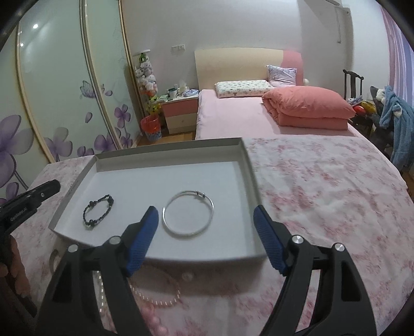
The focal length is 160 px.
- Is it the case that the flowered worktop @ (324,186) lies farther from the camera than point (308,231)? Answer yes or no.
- Yes
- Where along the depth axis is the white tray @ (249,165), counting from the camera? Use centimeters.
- Roughly 22.4 centimeters
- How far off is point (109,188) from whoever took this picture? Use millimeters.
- Roughly 256 millimeters
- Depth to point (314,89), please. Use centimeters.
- Roughly 91.1 centimeters
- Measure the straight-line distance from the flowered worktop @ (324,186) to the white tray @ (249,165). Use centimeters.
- Roughly 13.2 centimeters
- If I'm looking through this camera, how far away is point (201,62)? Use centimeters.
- Roughly 166.0 centimeters
